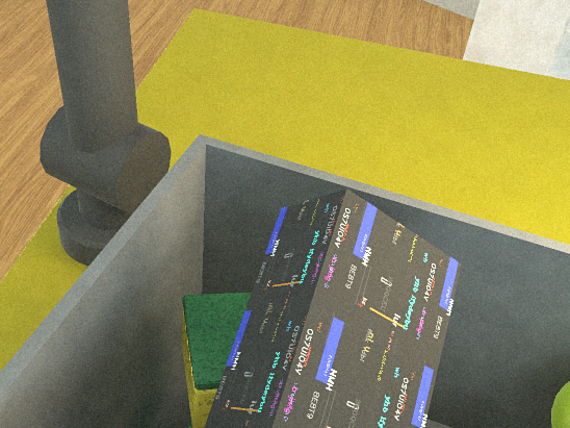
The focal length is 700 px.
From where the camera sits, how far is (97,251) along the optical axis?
67.1 cm

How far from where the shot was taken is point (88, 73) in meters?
0.566

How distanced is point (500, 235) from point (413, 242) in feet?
0.313

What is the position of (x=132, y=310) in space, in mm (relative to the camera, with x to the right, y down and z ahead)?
(-98, 62, 452)

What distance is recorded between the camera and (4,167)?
2.152 meters

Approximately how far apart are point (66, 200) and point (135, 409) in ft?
0.890

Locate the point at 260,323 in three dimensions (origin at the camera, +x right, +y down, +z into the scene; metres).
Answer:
(-0.013, 0.058, 0.369)

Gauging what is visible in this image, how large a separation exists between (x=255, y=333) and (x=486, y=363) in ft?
0.781

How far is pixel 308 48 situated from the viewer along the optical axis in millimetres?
1076

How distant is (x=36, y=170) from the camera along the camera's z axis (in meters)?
2.155

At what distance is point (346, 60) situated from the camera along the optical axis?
1059 millimetres

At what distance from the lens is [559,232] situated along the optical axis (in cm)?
80.1

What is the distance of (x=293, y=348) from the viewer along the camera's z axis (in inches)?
13.10

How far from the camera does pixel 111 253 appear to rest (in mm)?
403

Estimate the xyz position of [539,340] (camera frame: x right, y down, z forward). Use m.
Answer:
(0.183, 0.091, 0.494)
